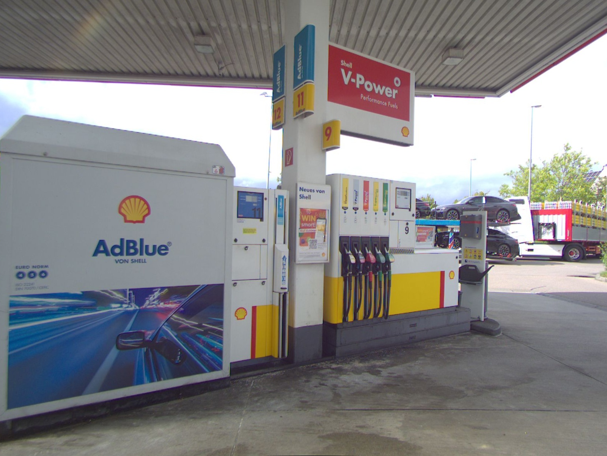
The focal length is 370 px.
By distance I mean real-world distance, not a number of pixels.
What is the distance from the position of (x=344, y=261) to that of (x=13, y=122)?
325 centimetres

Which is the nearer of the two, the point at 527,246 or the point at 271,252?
the point at 271,252

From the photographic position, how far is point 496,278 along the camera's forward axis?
12845 mm

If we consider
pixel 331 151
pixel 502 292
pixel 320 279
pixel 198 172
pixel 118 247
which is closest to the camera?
pixel 118 247

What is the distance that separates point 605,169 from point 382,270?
73.8 m

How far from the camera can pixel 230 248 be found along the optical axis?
149 inches

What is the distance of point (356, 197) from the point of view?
4594mm

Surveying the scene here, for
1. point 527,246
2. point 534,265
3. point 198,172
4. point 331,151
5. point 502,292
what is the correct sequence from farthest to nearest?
1. point 527,246
2. point 534,265
3. point 502,292
4. point 331,151
5. point 198,172

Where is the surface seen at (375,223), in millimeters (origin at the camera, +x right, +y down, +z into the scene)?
(924, -60, 4770)

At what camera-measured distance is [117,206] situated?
10.3 feet

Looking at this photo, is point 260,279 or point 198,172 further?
point 260,279

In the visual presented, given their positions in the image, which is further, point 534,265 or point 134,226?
point 534,265

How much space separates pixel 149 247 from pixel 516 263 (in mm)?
20929

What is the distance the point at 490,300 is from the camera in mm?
8374

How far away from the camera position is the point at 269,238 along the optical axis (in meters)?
4.04

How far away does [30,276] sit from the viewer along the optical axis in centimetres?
282

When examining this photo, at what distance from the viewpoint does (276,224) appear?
4.06m

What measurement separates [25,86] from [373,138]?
378 cm

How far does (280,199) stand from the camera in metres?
4.07

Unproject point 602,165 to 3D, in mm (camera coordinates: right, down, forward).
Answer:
(55215, -11050, 67523)

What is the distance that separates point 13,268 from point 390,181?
3.94 meters

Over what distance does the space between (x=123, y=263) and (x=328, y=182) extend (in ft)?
7.80

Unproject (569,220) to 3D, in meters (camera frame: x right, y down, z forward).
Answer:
(16.55, -0.45, 22.75)
